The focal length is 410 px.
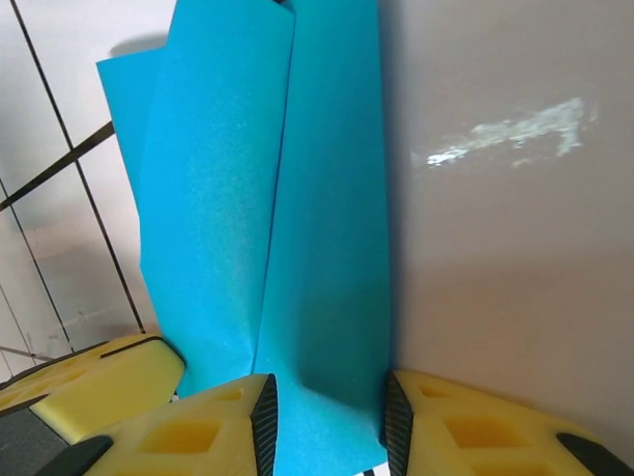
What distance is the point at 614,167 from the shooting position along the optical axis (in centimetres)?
5.5

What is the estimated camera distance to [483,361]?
0.252ft

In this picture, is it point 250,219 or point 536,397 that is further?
point 250,219

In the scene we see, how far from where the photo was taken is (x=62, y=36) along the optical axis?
13.3 centimetres

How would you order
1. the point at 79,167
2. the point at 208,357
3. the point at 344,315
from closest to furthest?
the point at 344,315
the point at 208,357
the point at 79,167

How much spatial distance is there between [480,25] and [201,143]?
0.064m

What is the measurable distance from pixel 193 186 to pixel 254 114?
2.9 centimetres

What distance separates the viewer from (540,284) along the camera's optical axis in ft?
0.217

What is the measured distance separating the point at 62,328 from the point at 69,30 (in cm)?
17.0

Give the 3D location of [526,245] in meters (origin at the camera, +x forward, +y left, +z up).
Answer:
(0.065, -0.034, -0.001)

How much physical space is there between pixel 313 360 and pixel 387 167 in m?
0.049

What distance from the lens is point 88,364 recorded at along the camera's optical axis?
139 mm

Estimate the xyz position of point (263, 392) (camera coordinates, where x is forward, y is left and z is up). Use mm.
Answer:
(82, 11, -31)

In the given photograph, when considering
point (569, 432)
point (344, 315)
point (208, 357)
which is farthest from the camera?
point (208, 357)

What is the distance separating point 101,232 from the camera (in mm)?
162

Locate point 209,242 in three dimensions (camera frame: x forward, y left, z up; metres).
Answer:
(0.108, 0.028, -0.001)

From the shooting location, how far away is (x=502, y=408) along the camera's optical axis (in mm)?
71

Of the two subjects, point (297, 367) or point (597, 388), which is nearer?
point (597, 388)

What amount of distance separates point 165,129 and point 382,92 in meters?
0.059

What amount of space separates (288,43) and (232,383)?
67mm

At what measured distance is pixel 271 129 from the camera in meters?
0.084

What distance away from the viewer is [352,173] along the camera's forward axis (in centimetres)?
7.7

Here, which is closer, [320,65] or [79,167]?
[320,65]
